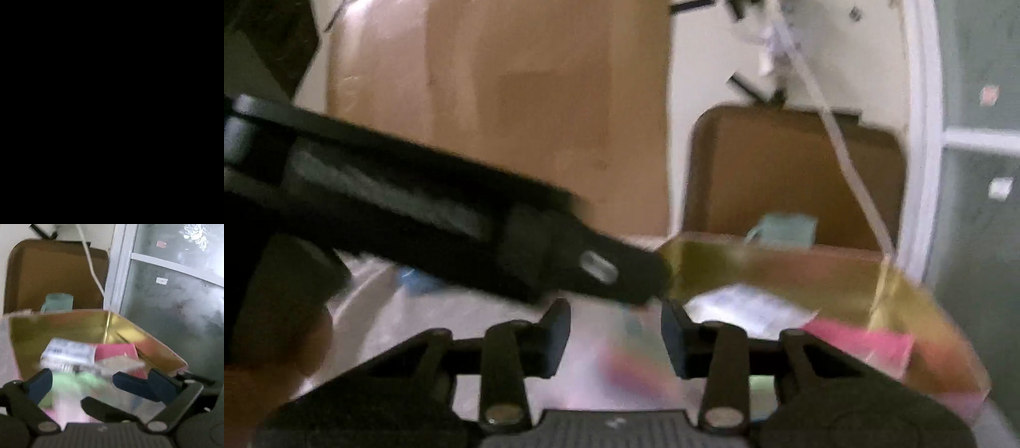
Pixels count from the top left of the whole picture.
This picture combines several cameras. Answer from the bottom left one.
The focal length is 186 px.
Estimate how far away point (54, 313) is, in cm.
45.8
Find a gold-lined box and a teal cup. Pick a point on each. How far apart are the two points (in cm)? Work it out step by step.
Gold-lined box: pixel (60, 329), depth ≈ 48.9 cm
Teal cup: pixel (59, 303), depth ≈ 49.2 cm
Difference in the image plane ≈ 7.1 cm
Depth difference = 49.2 − 48.9 = 0.3 cm
Straight-line distance = √(difference in the image plane² + depth difference²) = √(7.1² + 0.3²) = 7.1 cm
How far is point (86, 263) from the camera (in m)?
0.554
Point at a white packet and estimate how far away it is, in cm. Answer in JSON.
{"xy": [70, 353], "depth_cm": 34.9}
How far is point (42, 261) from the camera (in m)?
0.448
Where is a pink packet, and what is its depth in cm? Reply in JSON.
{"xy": [117, 353], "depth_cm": 43.3}
